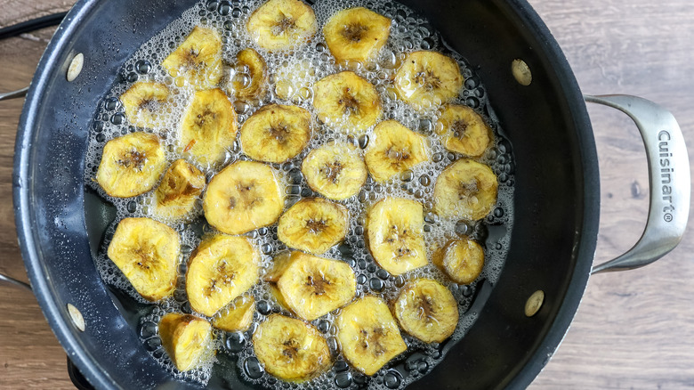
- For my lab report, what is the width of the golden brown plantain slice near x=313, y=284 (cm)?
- 5 cm
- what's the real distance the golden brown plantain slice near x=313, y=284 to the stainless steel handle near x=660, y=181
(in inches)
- 8 in
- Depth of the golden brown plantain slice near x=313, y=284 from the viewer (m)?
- 0.49 m
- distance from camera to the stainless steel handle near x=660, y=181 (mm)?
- 446 mm
